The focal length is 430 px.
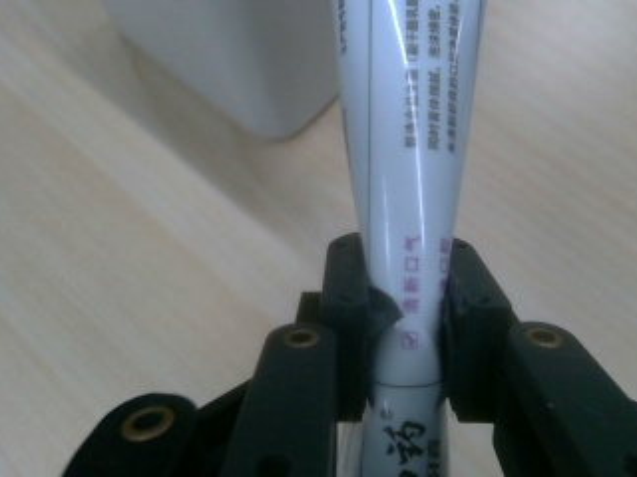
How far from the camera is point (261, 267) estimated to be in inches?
8.78

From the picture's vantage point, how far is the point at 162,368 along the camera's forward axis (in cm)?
21.3

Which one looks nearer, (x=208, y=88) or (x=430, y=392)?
(x=430, y=392)

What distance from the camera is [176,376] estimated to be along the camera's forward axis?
0.211 m

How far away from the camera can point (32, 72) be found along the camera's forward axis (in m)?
0.273

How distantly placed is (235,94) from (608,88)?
0.685 feet

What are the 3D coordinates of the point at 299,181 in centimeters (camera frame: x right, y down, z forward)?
(-1.0, -3.1, 23.5)

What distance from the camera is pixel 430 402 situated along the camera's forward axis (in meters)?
0.079

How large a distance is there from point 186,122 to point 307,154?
7.3 centimetres

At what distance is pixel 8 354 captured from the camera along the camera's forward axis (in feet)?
0.730

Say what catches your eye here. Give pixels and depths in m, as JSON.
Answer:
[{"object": "white printed toothpaste tube", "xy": [403, 199], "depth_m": 0.078}]

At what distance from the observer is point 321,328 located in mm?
72

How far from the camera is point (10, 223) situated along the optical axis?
0.243 metres

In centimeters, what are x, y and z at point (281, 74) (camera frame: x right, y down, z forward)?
(-1.7, -7.6, 20.1)

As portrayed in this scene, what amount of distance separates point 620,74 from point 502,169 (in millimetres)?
98

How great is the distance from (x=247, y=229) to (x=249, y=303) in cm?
3.9

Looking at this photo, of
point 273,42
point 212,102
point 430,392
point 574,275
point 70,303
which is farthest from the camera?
point 212,102

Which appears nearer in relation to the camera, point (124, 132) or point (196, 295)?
point (196, 295)
